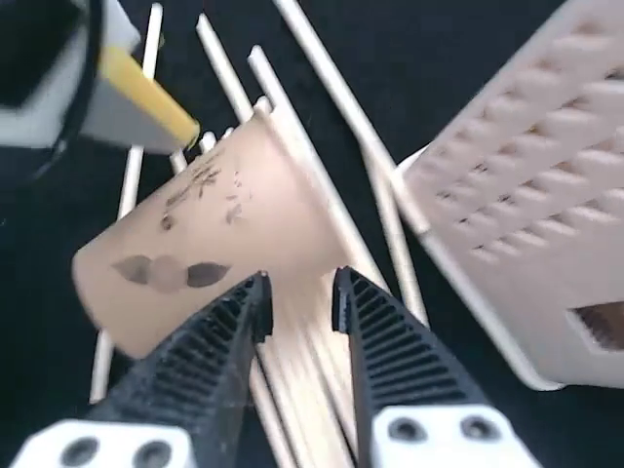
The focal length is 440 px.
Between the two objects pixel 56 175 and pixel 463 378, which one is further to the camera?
pixel 56 175

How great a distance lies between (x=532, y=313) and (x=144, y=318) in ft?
0.519

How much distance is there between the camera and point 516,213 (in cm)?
17.2

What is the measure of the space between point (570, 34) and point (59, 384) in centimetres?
22.1

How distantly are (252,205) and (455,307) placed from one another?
120 mm

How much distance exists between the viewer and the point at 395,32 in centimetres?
24.9

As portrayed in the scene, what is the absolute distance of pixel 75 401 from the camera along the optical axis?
180 mm

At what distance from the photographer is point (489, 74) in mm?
254

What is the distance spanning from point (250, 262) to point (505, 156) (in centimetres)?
10.1

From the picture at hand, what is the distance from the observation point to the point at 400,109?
0.781ft

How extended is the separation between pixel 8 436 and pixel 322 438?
0.417 feet

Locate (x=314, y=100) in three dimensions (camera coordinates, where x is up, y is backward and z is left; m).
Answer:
(0.069, -0.227, 0.004)

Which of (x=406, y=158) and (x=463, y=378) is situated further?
(x=406, y=158)

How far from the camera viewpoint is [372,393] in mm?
88

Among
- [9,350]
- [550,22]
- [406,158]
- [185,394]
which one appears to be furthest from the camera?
[406,158]

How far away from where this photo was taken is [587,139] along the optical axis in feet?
0.448

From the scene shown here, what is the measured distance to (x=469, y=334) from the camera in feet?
0.706

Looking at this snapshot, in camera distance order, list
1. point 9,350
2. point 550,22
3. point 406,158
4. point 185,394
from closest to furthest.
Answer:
1. point 185,394
2. point 550,22
3. point 9,350
4. point 406,158

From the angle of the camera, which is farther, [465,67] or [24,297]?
[465,67]

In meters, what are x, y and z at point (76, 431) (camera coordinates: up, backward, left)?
(-0.034, -0.075, 0.042)

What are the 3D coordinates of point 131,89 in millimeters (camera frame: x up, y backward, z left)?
(46, -139, 60)

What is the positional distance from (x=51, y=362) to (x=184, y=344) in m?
0.117

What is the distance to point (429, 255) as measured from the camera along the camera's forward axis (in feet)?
0.725
